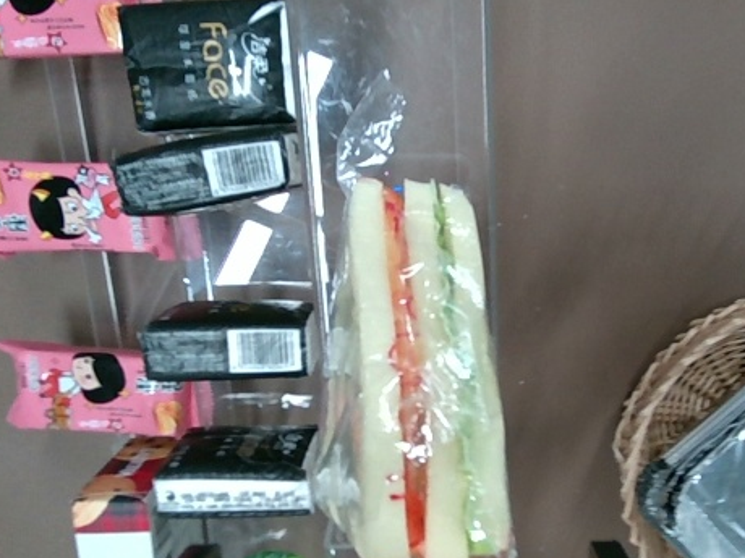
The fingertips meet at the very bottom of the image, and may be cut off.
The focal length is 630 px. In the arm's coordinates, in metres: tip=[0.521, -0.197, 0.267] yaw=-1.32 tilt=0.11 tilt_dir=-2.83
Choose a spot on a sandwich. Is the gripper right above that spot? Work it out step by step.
Sandwich: at (420, 382)
Spot straight below the gripper: (417, 495)
Offset right in the image ≈ 0.000 m
Offset up in the image ≈ 0.025 m
Image right, in the arm's axes = (cos(yaw), sin(yaw)) = (cos(-1.32), sin(-1.32)) = (0.248, -0.969)
Image up, in the arm's axes = (-sin(yaw), cos(yaw)) = (0.969, 0.248)
Move = offset right × image right + offset up × image up = 0.000 × (0.248, -0.969) + 0.025 × (0.969, 0.248) = (0.024, 0.006) m
Goal = tip + move = (0.521, -0.197) + (0.024, 0.006) = (0.545, -0.191) m
Distance to move = √(0.024² + 0.006²) = 0.025 m
Lined up (within 0.02 m)? 0.025 ≥ 0.02, so no
